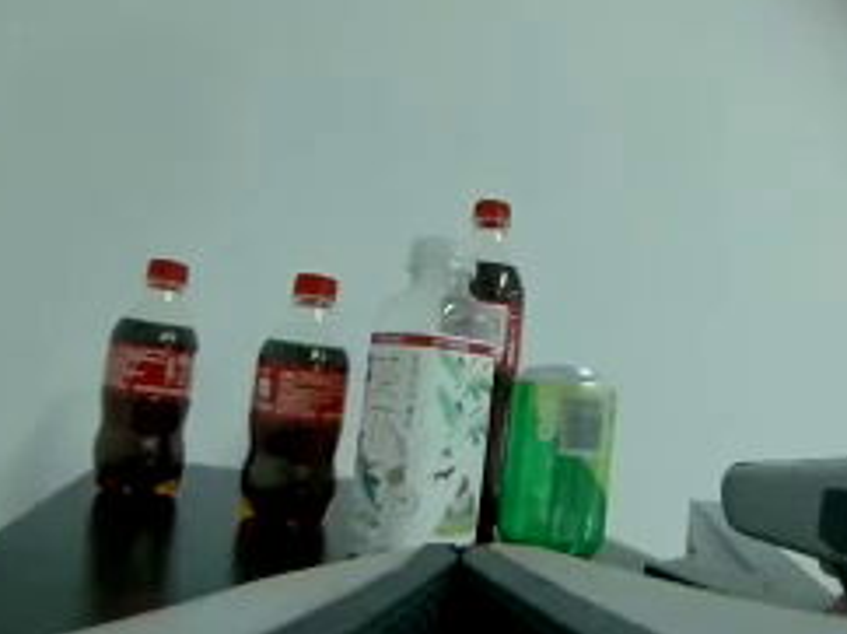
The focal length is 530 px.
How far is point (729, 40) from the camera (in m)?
0.958
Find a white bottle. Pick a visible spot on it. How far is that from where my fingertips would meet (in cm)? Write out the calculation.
Where the fingertips would meet: at (493, 536), depth ≈ 11.0 cm
White bottle: at (428, 397), depth ≈ 26.1 cm
Ahead = object depth − fingertip depth = 26.1 − 11.0 = 15.1 cm
Right of the fingertips ≈ -2.2 cm
Down from the fingertips ≈ -0.1 cm
Distance = √(ahead² + right² + down²) = √(15.1² + (-2.2)² + (-0.1)²) = 15.3 cm
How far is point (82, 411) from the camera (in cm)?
45.4
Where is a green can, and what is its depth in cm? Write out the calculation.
Location: (561, 411)
Edge pixels: (505, 455), (609, 464)
Size in pixels = √((609 − 505)² + (464 − 455)²) = 104 px
Physical size ≈ 5.9 cm
Distance = focal length × physical size ÷ size in pixels = 530 × 5.9 ÷ 104 = 30.1 cm
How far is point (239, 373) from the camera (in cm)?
52.5
